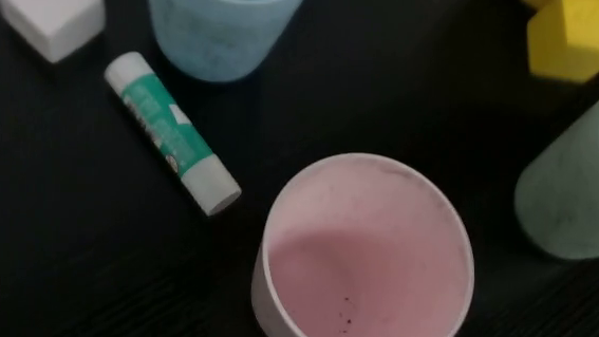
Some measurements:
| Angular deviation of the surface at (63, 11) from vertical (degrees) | 85 |
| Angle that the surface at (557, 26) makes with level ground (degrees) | 85 |
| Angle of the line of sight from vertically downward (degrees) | 27 |
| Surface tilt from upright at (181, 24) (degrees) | 8 |
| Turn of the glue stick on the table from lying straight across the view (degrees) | 52 |
